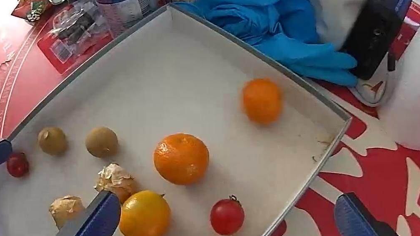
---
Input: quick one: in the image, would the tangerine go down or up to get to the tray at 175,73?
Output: Up
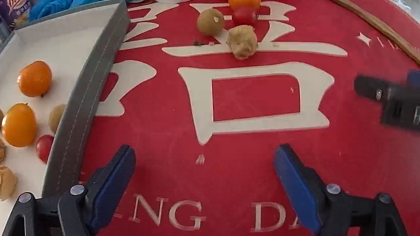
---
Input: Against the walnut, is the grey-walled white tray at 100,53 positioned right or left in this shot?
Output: Left
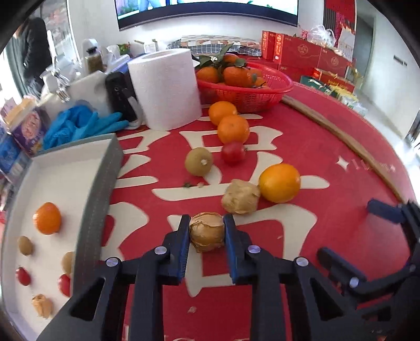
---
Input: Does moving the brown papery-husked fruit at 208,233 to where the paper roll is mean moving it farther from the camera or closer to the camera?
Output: Farther
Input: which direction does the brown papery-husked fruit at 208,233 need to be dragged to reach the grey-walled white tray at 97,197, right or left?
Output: Left
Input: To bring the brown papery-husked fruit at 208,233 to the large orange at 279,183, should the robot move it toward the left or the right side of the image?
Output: Right
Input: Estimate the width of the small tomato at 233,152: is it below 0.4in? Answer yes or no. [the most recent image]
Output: No
